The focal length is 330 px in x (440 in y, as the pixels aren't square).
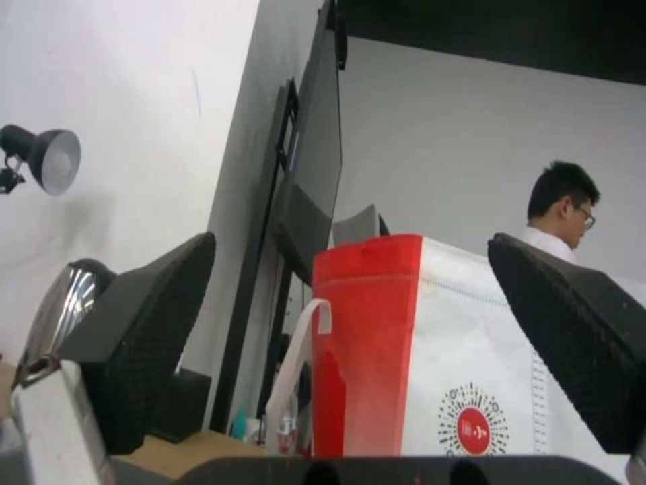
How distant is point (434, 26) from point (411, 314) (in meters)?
3.307

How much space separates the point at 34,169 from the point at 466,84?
10.330ft

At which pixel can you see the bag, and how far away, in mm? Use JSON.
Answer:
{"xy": [431, 350], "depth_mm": 234}

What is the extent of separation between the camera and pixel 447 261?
0.251 meters

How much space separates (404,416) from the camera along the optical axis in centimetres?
22.5

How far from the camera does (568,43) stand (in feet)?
9.532

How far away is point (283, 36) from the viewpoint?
46.55 inches

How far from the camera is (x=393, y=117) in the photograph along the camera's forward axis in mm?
2935

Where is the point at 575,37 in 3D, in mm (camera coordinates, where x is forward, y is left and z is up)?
(2903, -2267, 1424)

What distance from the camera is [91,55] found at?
0.944 metres

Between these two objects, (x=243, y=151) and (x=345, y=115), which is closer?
(x=243, y=151)

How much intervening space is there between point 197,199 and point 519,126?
2.967 meters

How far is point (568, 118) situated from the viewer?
2.864 m

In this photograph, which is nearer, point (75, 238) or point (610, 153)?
point (75, 238)

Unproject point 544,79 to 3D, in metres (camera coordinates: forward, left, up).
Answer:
(2.946, -2.006, 1.147)

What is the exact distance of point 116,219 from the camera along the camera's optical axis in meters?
0.884

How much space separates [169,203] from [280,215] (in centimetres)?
33.2

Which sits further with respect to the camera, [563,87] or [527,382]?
[563,87]
